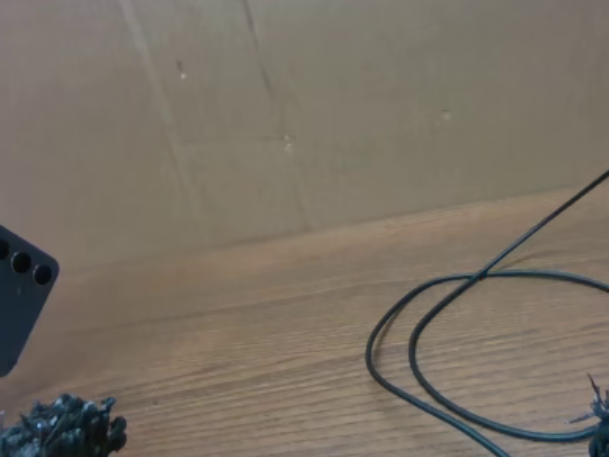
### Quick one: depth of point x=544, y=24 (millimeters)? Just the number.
515

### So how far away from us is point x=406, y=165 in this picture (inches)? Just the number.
23.9

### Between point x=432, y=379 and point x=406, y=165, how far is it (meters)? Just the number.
0.315

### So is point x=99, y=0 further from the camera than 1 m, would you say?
no

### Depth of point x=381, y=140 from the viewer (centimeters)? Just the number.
60.2

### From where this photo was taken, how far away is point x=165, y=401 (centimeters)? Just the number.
42.7

